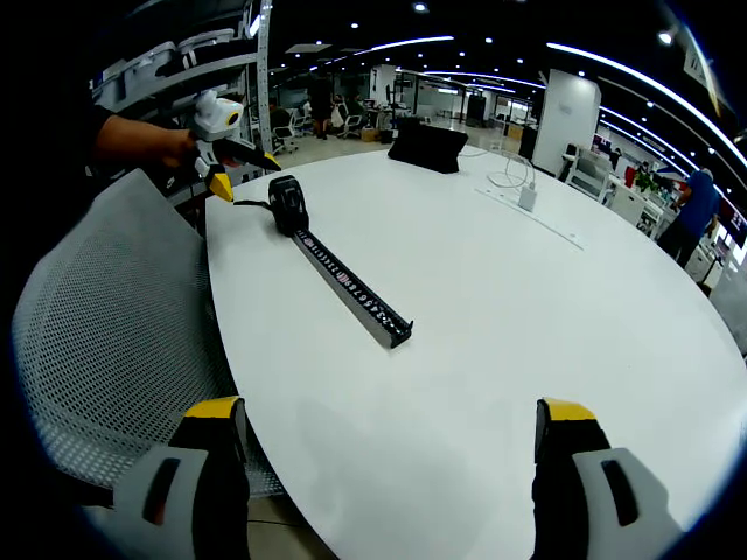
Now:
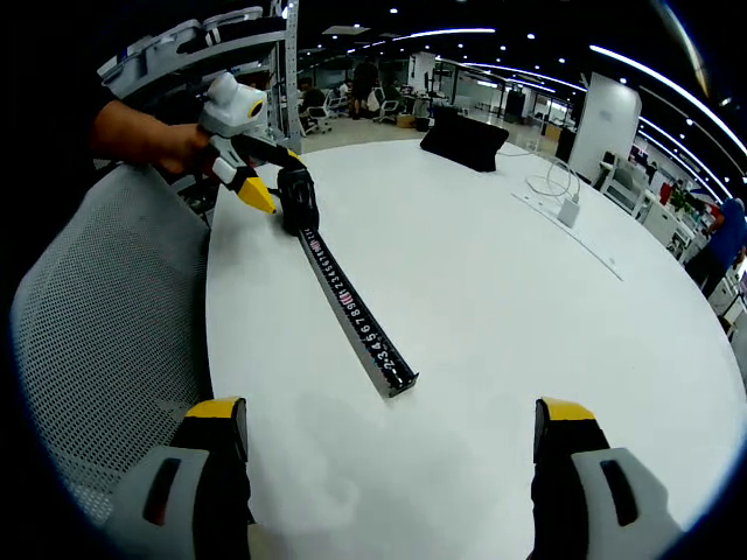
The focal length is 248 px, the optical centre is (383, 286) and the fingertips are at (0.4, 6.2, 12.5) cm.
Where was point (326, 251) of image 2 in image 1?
[319, 245]
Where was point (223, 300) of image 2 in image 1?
[228, 299]
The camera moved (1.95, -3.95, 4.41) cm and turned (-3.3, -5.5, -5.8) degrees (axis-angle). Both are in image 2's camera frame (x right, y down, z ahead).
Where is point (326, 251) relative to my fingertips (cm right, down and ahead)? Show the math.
Same point in image 1: (319, 245)
Lens distortion: small
Without the rotation = (319, 245) rotated by (3.3, 5.5, 5.8) degrees = (348, 226)
Parallax in y = 226 - 251 = -25 px
Pixels from centre = 226 - 286 = -60 px
Depth = (focal length × move down - pixels from centre × move ahead) / parallax = (248 × (-3.95) - (-60) × 4.41) / (-25) = (-979.6 - (-264.6)) / (-25) = -715 / (-25) = 28.6 cm
Right of the camera ≈ -6.8 cm
Down from the camera ≈ -4.2 cm
Offset = (right, down, depth) - fingertips = (-6.8, -4.2, 28.6) - (0.4, 6.2, 12.5) = (-7.2, -10.4, 16.1) cm
If I closed now, would that point be between the fingertips? no
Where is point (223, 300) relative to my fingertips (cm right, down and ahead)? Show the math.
Same point in image 1: (228, 299)
Lens distortion: too large to triangulate
Depth by eye ≈ 24.2 cm
Right of the camera ≈ -18.3 cm
Down from the camera ≈ 1.6 cm
Offset = (right, down, depth) - fingertips = (-18.3, 1.6, 24.2) - (0.4, 6.2, 12.5) = (-18.7, -4.6, 11.7) cm
If I closed now, would that point be between the fingertips? no
